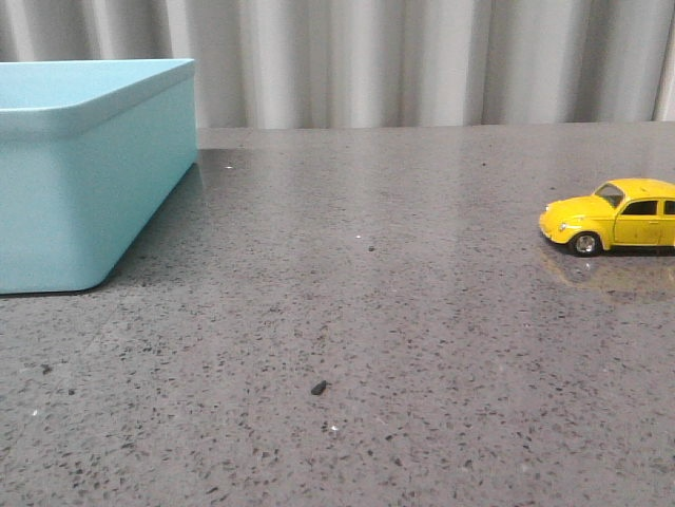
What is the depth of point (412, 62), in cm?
76.7
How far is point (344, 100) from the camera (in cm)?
75.7
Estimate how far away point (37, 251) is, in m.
0.273
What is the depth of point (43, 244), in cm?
27.1
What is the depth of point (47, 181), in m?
0.257
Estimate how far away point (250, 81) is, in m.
0.780
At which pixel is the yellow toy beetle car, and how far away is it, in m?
(619, 211), 0.315 m
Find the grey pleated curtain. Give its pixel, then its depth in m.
(259, 63), 0.710 m
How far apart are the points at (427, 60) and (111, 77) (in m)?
0.418
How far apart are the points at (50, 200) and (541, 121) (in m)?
0.646
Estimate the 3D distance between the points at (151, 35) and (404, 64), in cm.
37.8
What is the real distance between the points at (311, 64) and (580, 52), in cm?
40.2
